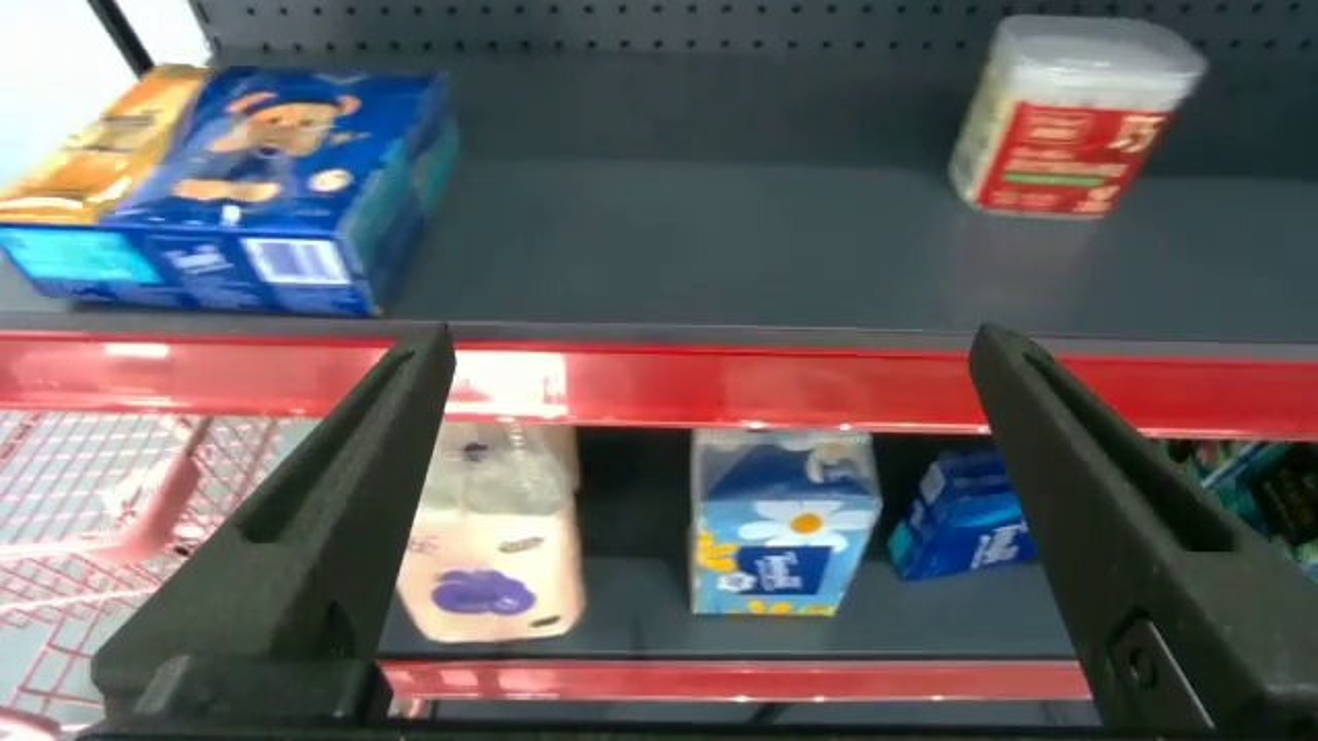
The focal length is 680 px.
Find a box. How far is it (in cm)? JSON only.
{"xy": [785, 484], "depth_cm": 50.6}
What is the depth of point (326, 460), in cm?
9.1
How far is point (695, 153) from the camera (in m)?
0.411
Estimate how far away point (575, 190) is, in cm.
38.2
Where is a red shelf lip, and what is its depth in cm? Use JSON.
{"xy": [427, 680], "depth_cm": 61.4}
